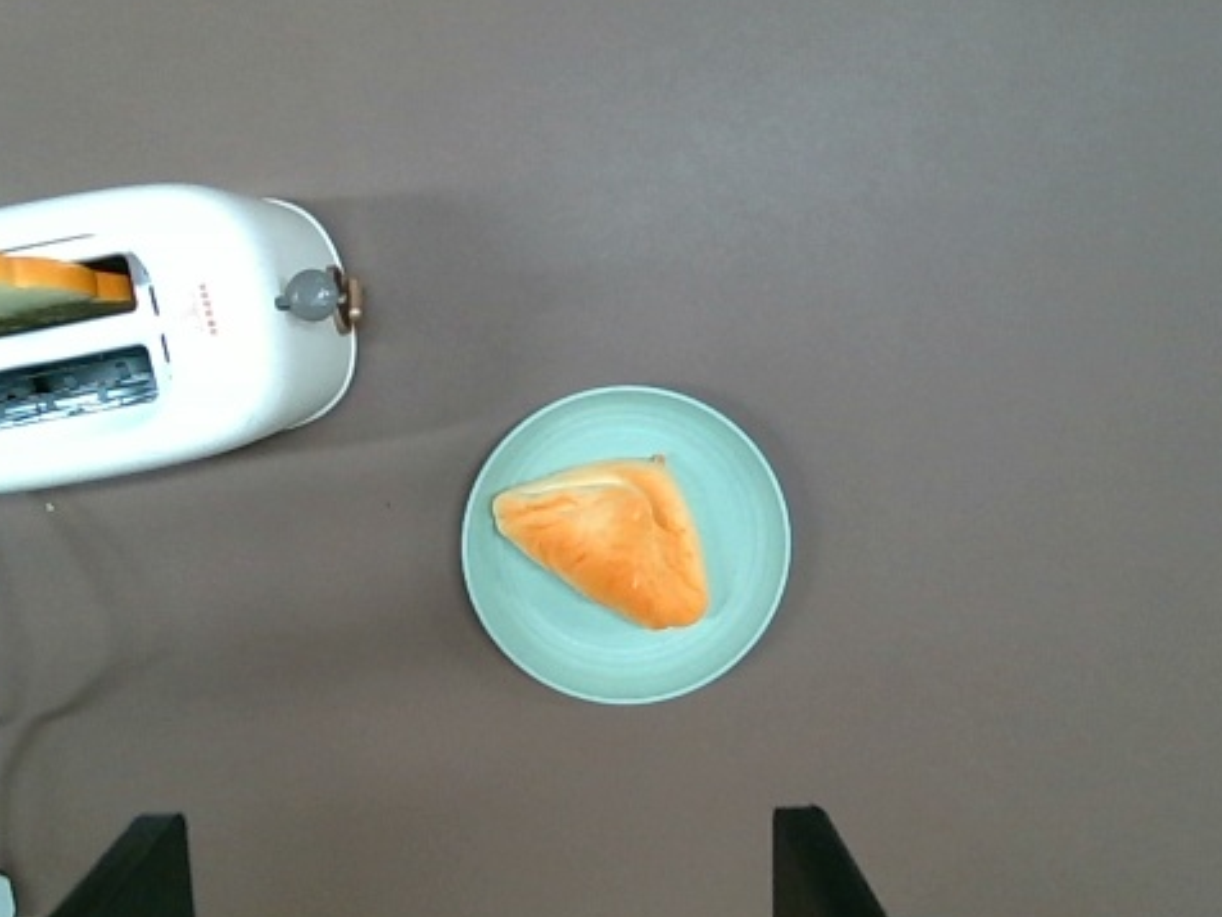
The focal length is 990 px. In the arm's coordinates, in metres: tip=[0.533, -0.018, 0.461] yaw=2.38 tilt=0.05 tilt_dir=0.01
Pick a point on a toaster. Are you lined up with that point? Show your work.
Toaster: pixel (247, 345)
Going straight down, the gripper lands at: (569, 424)
Error right in the picture ≈ -0.141 m
Error up in the picture ≈ 0.059 m
Picture right, in the arm's axes = (cos(yaw), sin(yaw)) = (cos(2.38), sin(2.38)) = (-0.724, 0.690)
Picture up, in the arm's axes = (-sin(yaw), cos(yaw)) = (-0.690, -0.724)
Move = error right · picture right + error up · picture up = -0.141 · (-0.724, 0.690) + 0.059 · (-0.690, -0.724) = (0.061, -0.140) m
Goal = tip + move = (0.533, -0.018) + (0.061, -0.140) = (0.594, -0.158) m
Length of the move = √(0.061² + (-0.140)²) = 0.153 m
Lined up (within 0.02 m)? 0.153 ≥ 0.02, so no
